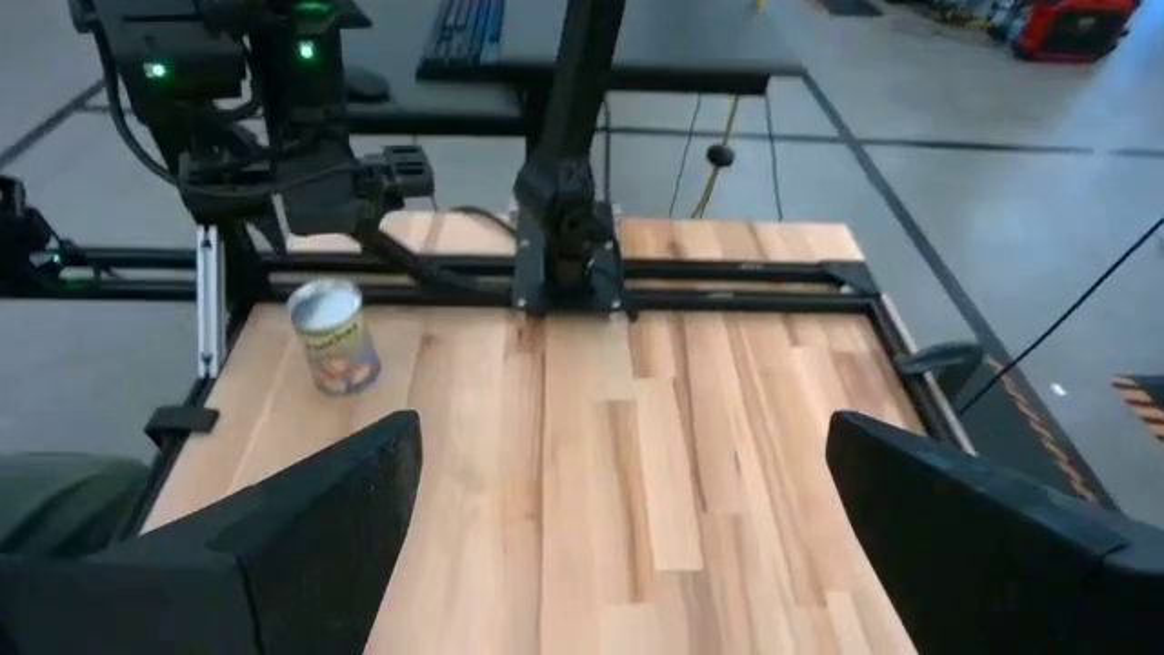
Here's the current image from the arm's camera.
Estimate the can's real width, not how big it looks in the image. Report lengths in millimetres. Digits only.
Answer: 56
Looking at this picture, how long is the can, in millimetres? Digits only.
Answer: 117
